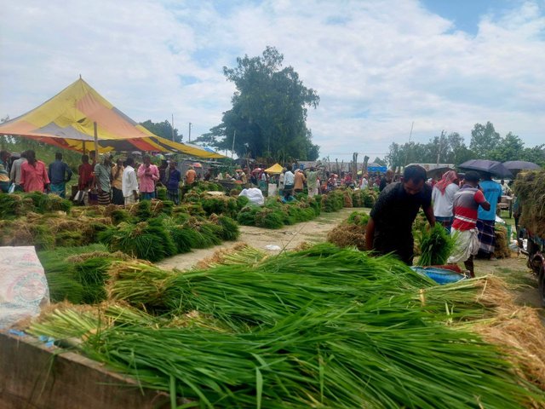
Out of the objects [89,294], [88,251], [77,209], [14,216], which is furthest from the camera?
[77,209]

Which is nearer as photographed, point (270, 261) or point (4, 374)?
point (4, 374)

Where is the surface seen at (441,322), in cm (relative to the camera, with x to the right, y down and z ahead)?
(78, 54, 179)

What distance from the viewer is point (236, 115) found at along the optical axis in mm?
42812

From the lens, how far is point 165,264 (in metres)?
5.91

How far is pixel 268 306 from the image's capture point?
1960 millimetres

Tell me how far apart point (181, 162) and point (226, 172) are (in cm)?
315

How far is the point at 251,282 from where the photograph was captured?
219cm

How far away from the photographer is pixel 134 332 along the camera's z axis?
1.67 m

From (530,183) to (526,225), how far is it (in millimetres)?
569

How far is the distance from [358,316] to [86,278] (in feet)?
9.33

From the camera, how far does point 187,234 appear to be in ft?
22.4

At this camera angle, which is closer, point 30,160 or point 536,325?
point 536,325

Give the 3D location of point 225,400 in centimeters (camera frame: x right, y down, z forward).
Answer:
(-16, 65, 129)

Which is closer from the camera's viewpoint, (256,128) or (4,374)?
(4,374)

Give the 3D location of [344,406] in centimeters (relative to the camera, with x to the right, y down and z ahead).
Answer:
(23, 66, 126)

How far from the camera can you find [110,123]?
405 inches

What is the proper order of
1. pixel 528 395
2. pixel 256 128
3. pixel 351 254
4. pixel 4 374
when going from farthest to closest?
pixel 256 128
pixel 351 254
pixel 4 374
pixel 528 395

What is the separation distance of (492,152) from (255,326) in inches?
1198

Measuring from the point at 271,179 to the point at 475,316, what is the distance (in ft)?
75.9

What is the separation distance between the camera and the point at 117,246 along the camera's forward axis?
5730 mm

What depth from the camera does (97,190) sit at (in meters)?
9.47

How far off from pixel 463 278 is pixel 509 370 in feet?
4.63
